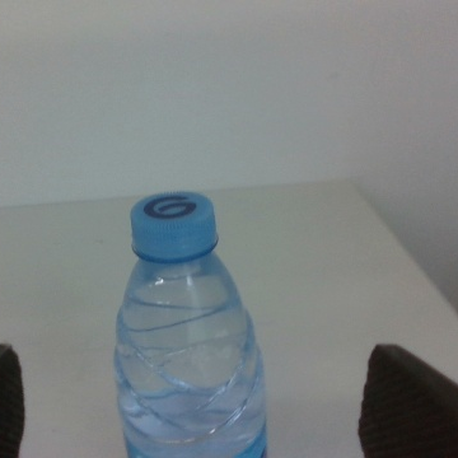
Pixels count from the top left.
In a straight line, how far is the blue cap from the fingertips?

93 millimeters.

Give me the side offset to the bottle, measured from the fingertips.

Right 5 millimeters.

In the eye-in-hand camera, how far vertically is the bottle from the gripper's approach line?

Down 66 millimeters.

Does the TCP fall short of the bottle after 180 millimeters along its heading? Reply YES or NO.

NO.

